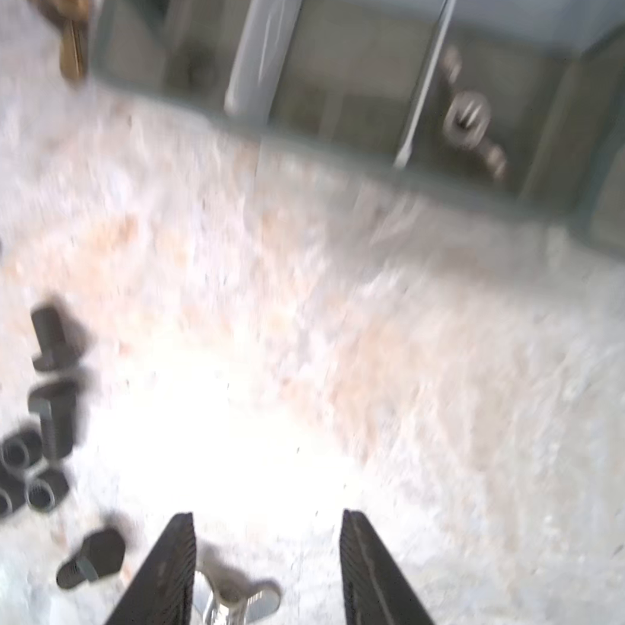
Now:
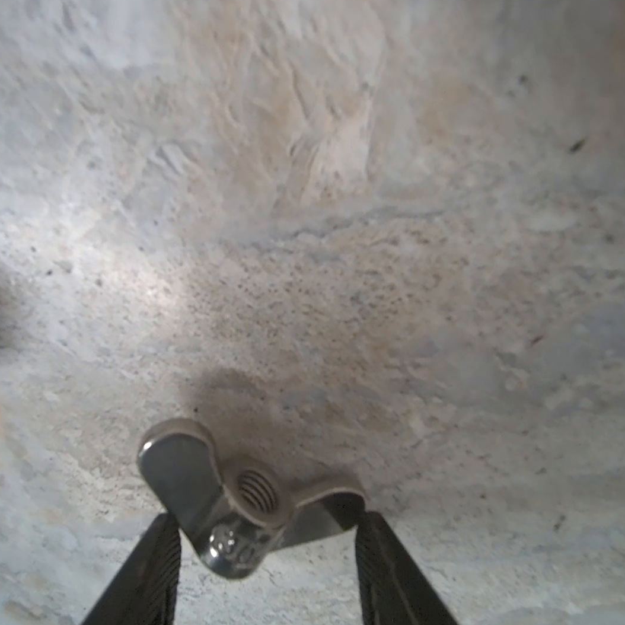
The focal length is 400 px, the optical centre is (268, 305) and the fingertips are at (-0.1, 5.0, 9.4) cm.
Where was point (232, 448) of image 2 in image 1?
[220, 580]
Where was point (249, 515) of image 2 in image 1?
[224, 607]
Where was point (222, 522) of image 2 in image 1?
[214, 611]
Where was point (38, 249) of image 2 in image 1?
[143, 509]
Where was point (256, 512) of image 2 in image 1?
[227, 606]
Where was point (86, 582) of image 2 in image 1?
out of view
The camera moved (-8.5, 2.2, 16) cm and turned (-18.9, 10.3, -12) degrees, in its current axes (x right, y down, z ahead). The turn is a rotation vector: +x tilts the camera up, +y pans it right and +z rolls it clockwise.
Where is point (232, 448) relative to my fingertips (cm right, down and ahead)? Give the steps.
Match in image 1: (220, 580)
Lens distortion: small
With the camera's turn undone = (220, 580) rotated by (18.9, -10.3, 12) degrees = (119, 404)
Parallax in x = 119 − 232 = -113 px
Pixels from centre = 119 − 268 = -149 px
Depth = (focal length × move right − pixels from centre × move ahead) ÷ parallax = (400 × (-8.5) − (-149) × 16) ÷ (-113) = (-3400 − (-2384)) ÷ (-113) = -1016 ÷ (-113) = 9.0 cm
Right of the camera ≈ -0.8 cm
Down from the camera ≈ 3.0 cm
Offset = (right, down, depth) − fingertips = (-0.8, 3.0, 9.0) − (-0.1, 5.0, 9.4) = (-0.7, -2.0, -0.4) cm
Would the fingertips close on that exact spot? no
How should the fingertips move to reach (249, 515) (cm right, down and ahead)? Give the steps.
Match in image 1: (224, 607)
Lens distortion: small
With the camera's turn undone = (224, 607) rotated by (18.9, -10.3, 12) degrees = (119, 425)
Parallax in x = 119 − 249 = -130 px
Pixels from centre = 119 − 268 = -149 px
Depth = (focal length × move right − pixels from centre × move ahead) ÷ parallax = (400 × (-8.5) − (-149) × 16) ÷ (-130) = (-3400 − (-2384)) ÷ (-130) = -1016 ÷ (-130) = 7.8 cm
Right of the camera ≈ -0.3 cm
Down from the camera ≈ 3.8 cm
Offset = (right, down, depth) − fingertips = (-0.3, 3.8, 7.8) − (-0.1, 5.0, 9.4) = (-0.2, -1.2, -1.6) cm
Would the fingertips close on that exact spot? no
